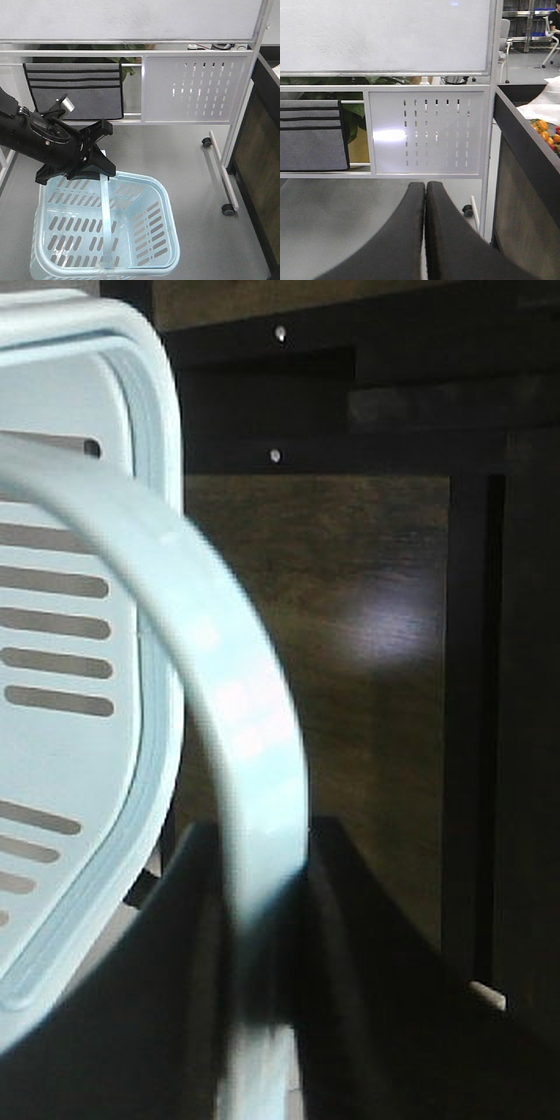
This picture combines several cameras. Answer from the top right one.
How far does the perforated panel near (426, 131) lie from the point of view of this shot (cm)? roughly 112.5 centimetres
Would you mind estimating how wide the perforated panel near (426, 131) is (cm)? roughly 42.7 centimetres
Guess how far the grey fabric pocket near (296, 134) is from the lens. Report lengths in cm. roughly 111.8 centimetres
